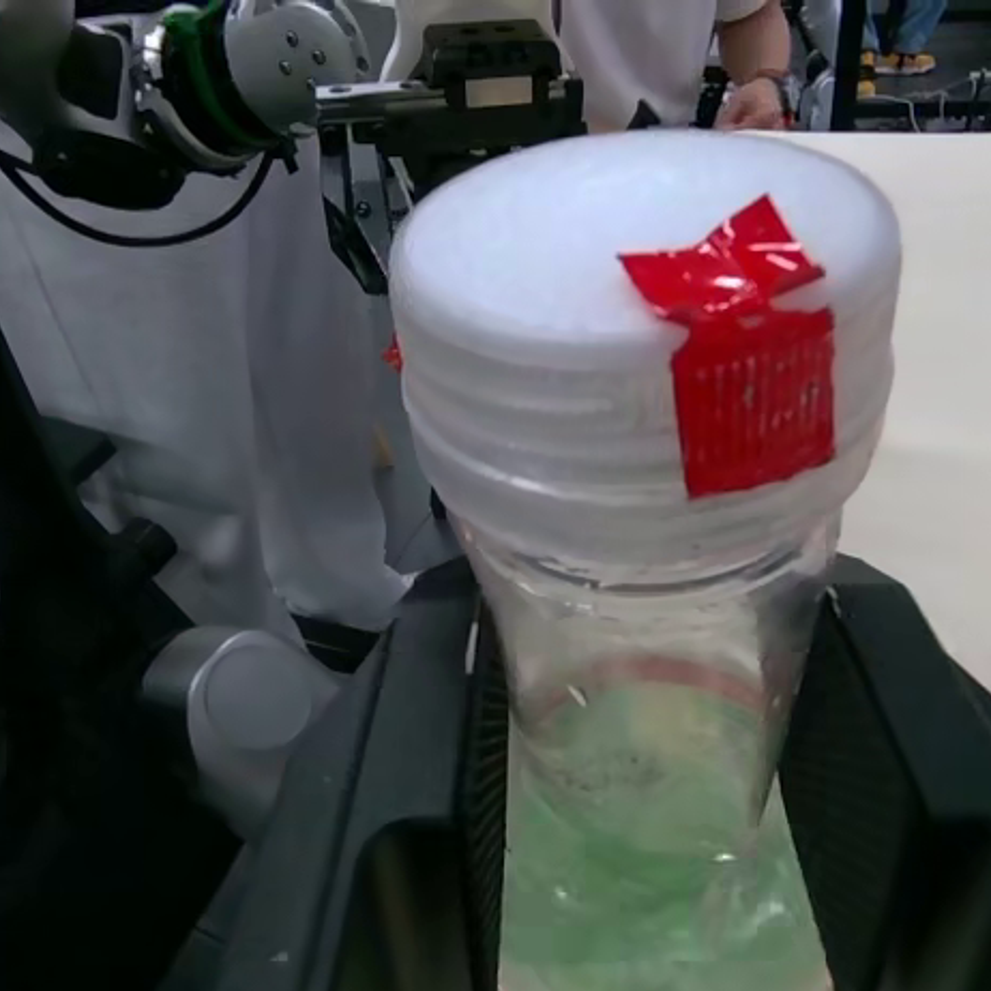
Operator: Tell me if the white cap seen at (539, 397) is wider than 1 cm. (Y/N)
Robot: Y
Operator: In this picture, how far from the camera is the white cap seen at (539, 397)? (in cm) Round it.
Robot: around 5 cm
